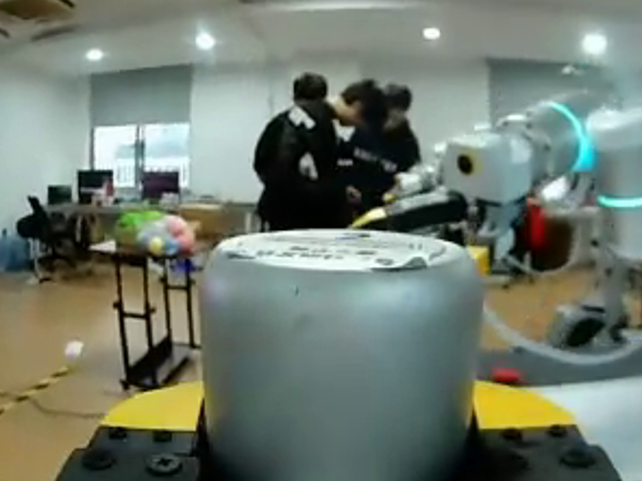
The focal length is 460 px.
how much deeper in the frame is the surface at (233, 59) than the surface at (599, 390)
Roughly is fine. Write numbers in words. Four hundred twenty-five centimetres
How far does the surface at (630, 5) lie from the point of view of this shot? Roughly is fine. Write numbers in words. Three hundred centimetres
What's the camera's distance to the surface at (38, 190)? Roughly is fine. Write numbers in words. Four hundred sixty-nine centimetres
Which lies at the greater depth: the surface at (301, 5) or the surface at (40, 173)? The surface at (40, 173)
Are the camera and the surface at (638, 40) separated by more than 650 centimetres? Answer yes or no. No
